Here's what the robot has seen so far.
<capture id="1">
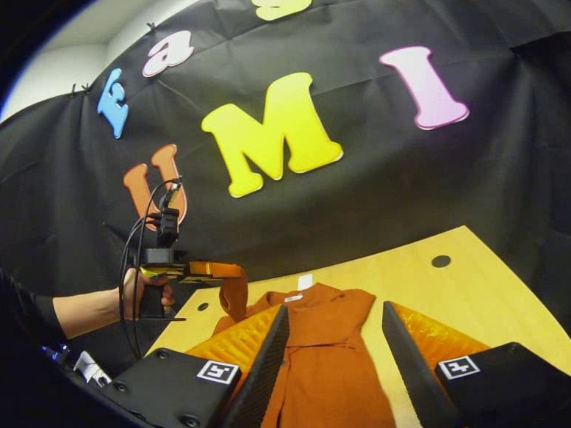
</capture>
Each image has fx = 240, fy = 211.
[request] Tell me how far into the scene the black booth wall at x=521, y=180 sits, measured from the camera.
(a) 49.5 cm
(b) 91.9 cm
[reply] (a) 49.5 cm
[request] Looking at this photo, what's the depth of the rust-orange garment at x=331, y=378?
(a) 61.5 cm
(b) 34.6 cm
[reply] (b) 34.6 cm
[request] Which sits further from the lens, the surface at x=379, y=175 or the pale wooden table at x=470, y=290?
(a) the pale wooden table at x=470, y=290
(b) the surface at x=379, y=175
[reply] (b) the surface at x=379, y=175
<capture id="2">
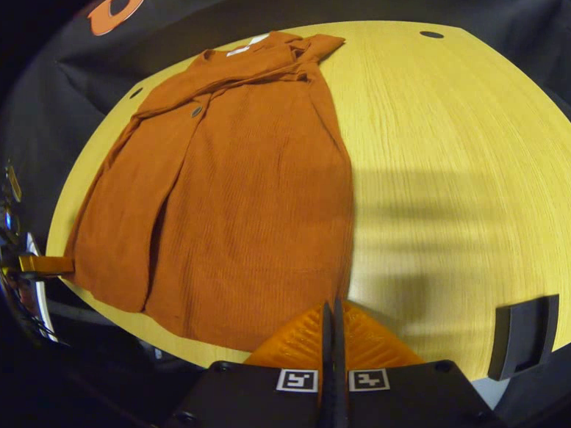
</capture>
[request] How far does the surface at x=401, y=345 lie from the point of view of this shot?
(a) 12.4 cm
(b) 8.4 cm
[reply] (b) 8.4 cm
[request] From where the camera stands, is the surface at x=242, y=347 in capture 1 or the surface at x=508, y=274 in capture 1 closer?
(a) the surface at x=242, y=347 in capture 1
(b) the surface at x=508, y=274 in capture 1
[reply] (a) the surface at x=242, y=347 in capture 1
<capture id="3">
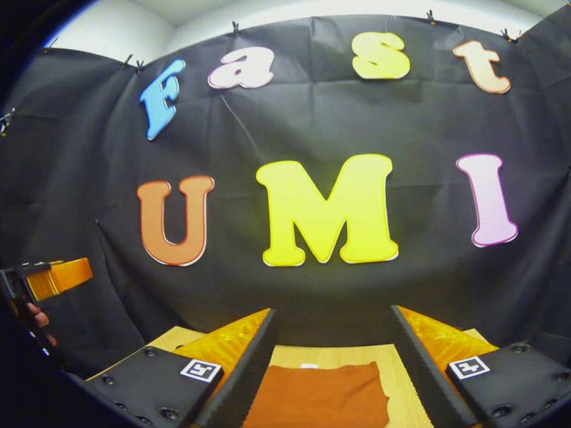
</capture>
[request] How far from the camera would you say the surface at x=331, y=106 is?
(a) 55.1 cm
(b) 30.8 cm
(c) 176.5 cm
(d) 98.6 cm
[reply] (a) 55.1 cm
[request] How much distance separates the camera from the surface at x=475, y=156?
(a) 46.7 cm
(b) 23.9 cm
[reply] (a) 46.7 cm
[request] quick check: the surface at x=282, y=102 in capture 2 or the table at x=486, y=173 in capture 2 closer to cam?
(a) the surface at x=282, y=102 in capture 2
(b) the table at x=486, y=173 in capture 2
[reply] (b) the table at x=486, y=173 in capture 2
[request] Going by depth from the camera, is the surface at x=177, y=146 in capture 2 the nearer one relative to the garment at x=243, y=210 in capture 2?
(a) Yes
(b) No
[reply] (b) No
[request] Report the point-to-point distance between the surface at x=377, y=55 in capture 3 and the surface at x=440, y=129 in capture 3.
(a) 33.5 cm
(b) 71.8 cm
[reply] (a) 33.5 cm
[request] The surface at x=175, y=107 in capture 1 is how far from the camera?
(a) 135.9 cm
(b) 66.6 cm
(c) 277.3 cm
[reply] (b) 66.6 cm
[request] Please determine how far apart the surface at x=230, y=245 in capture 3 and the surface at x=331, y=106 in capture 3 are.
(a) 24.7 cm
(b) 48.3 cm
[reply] (b) 48.3 cm
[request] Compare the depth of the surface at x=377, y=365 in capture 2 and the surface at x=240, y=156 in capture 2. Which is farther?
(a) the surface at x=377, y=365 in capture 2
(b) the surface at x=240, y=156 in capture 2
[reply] (b) the surface at x=240, y=156 in capture 2
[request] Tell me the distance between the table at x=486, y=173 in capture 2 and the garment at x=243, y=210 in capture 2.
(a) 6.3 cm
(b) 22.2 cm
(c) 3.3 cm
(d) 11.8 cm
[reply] (b) 22.2 cm
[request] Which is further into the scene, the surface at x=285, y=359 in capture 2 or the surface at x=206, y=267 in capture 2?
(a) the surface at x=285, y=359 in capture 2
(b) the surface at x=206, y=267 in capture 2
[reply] (b) the surface at x=206, y=267 in capture 2
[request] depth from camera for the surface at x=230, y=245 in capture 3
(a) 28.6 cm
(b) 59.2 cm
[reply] (b) 59.2 cm
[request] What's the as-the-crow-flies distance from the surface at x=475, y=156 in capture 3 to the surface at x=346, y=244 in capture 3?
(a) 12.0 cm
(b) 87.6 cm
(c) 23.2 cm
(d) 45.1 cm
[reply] (d) 45.1 cm
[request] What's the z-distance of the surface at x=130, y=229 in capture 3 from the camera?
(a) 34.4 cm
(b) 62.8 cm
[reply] (b) 62.8 cm
